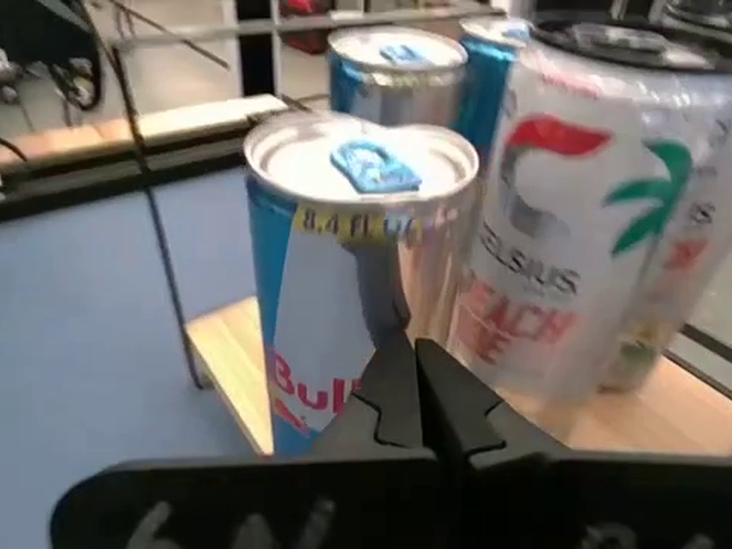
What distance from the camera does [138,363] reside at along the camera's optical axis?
29.2cm

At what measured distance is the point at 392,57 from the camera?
179 millimetres

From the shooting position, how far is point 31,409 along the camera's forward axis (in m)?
0.262

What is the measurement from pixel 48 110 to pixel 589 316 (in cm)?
213.8

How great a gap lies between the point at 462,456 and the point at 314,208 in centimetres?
5.7

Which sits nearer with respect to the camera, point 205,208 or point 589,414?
point 589,414

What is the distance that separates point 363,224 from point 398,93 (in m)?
0.091

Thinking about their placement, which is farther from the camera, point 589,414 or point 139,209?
point 139,209

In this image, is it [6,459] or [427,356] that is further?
[6,459]

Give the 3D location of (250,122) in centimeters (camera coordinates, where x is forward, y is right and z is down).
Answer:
(54.4, -12.6, -16.6)

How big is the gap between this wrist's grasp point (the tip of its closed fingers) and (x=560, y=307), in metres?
0.057

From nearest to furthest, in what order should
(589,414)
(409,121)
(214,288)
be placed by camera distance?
(409,121) < (589,414) < (214,288)

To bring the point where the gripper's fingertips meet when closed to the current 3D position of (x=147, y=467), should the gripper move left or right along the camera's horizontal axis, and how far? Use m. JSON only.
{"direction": "left", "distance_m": 0.026}

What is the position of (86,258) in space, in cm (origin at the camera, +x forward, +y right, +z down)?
(36.7, -20.8, -1.2)

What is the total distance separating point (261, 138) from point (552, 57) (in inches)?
2.81

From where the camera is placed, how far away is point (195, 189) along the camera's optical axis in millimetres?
458

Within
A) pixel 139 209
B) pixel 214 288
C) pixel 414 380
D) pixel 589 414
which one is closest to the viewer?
pixel 414 380

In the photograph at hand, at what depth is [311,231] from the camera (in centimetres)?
10.4

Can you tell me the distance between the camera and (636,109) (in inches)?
4.26

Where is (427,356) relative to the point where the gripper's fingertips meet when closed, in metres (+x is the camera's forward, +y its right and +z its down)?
(-0.015, 0.001, -0.004)

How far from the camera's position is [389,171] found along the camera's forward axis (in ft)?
0.350

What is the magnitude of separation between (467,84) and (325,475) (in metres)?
0.218

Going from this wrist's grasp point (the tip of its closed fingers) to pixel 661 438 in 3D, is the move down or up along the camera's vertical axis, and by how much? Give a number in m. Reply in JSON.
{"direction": "down", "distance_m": 0.052}

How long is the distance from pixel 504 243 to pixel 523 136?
0.031 meters

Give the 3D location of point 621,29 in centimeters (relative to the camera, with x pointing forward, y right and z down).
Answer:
(13.2, 6.9, -6.6)

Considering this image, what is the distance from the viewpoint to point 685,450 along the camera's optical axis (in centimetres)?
20.9

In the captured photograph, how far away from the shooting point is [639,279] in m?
0.139
